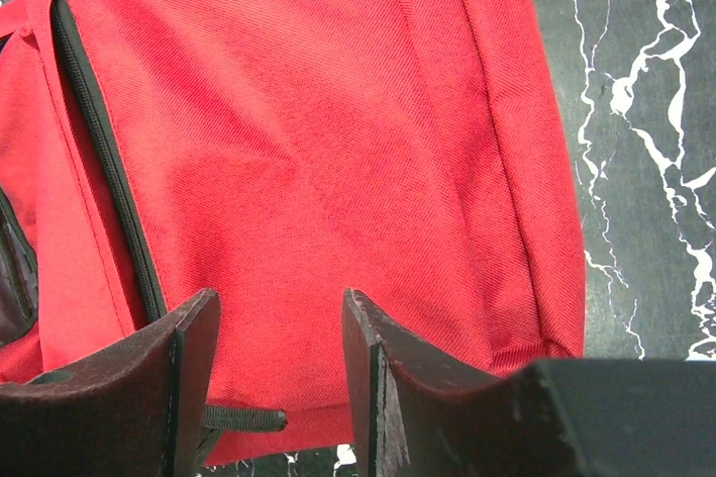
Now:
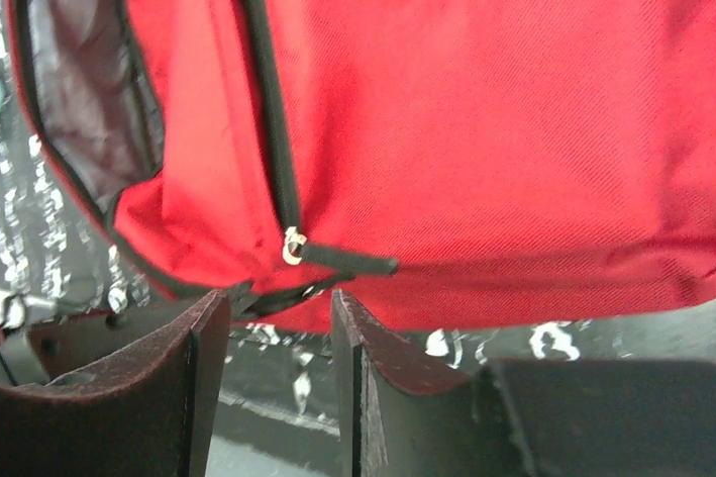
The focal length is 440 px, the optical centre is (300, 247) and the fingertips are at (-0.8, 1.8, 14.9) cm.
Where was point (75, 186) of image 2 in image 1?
out of view
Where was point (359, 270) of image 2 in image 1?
[251, 429]
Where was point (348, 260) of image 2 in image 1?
[240, 419]
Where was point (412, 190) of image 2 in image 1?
[289, 341]
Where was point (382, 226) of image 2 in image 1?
[267, 378]
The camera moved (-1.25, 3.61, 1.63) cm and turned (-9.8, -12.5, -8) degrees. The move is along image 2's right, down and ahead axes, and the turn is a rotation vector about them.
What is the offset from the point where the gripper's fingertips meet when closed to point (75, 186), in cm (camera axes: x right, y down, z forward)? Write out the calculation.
Same point in image 1: out of view, so can't triangulate
Estimated depth ~ 32.8 cm
Right of the camera ~ -17.0 cm
Down from the camera ~ -4.6 cm
From the fingertips = (right, down, depth) - fingertips = (-17.0, -4.6, 32.8) - (-0.8, 1.8, 14.9) = (-16.2, -6.4, 17.9) cm
Would closing now pinch that exact spot? no
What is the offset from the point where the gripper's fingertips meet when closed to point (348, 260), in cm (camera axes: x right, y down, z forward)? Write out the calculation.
Same point in image 1: (240, 419)
Lens distortion: small
Without the rotation = (240, 419) rotated by (9.8, 12.5, 8) degrees = (320, 333)
Shift in y = 333 - 260 = 73 px
Pixels from centre = 333 - 247 = 86 px
Depth = (focal length * move down - pixels from centre * move ahead) / shift = (440 * 3.61 - 86 * 1.63) / 73 = (1588.4 - 140.18) / 73 = 1448.22 / 73 = 19.8 cm
Right of the camera = (x - centre x) * depth / focal length = (348 - 300) * 19.8 / 440 = 2.2 cm
Down from the camera = (y - centre y) * depth / focal length = (260 - 247) * 19.8 / 440 = 0.6 cm
From the fingertips = (right, down, depth) - fingertips = (2.2, 0.6, 19.8) - (-0.8, 1.8, 14.9) = (3.0, -1.2, 4.9) cm
Would closing now pinch that exact spot? no
